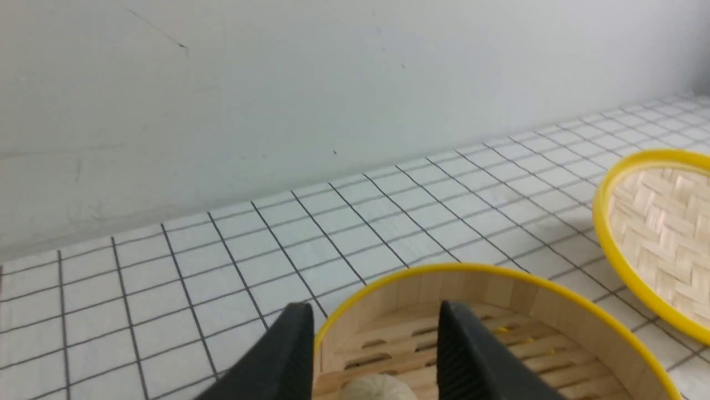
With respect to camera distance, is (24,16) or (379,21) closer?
(24,16)

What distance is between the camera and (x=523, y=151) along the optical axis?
71.9 centimetres

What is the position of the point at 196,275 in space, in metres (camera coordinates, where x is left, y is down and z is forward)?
(0.148, 0.064, 0.460)

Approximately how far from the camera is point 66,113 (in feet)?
1.445

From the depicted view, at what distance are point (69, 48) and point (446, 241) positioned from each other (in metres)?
0.388

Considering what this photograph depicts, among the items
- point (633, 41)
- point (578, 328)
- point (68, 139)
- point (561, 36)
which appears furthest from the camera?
point (633, 41)

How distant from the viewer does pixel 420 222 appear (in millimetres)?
557

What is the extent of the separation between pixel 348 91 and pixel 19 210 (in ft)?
1.149

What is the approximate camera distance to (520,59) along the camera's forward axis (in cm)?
69.5

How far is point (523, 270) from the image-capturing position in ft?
1.619

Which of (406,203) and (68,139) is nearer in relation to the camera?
(68,139)

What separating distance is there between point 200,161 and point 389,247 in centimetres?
21.8

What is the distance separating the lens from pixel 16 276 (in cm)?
44.7

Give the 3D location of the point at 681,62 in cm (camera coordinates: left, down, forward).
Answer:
(-57.4, -25.5, 89.2)

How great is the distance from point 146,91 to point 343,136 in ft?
0.758

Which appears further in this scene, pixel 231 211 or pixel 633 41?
pixel 633 41

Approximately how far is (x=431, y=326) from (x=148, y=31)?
34.5cm

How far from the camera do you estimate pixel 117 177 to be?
0.492m

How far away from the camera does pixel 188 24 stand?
0.450m

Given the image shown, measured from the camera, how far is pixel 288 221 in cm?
54.1

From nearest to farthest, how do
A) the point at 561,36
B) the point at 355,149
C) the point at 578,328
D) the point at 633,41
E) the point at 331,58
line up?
the point at 578,328
the point at 331,58
the point at 355,149
the point at 561,36
the point at 633,41

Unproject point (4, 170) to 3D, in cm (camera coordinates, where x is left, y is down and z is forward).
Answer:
(30.9, -3.1, 43.9)

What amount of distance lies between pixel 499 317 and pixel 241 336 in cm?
20.4
